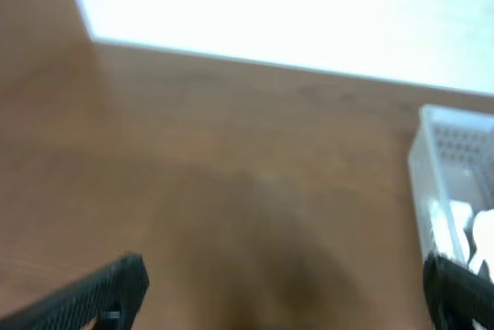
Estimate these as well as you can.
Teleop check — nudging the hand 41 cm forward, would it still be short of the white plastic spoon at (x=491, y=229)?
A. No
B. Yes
A. No
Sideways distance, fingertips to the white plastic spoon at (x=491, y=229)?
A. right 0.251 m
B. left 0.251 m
A. right 0.251 m
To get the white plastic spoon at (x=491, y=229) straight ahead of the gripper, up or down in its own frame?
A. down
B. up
A. down
